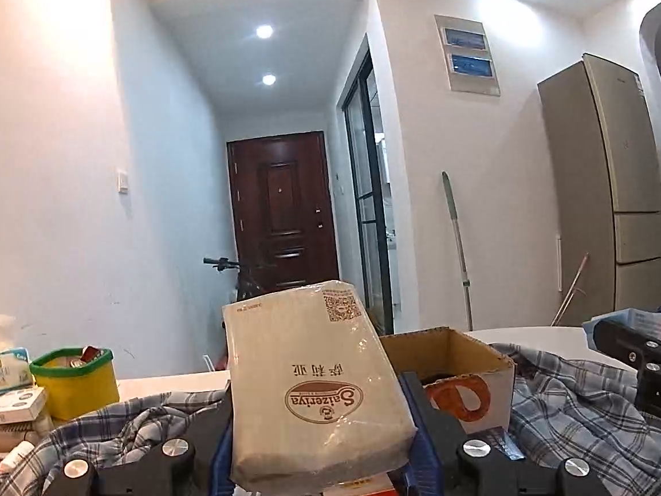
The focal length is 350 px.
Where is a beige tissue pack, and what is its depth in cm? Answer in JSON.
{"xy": [318, 389], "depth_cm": 9.7}
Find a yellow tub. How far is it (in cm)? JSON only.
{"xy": [77, 383], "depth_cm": 38.5}
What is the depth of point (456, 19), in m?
1.45
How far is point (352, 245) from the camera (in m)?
3.54
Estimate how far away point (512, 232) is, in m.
1.67
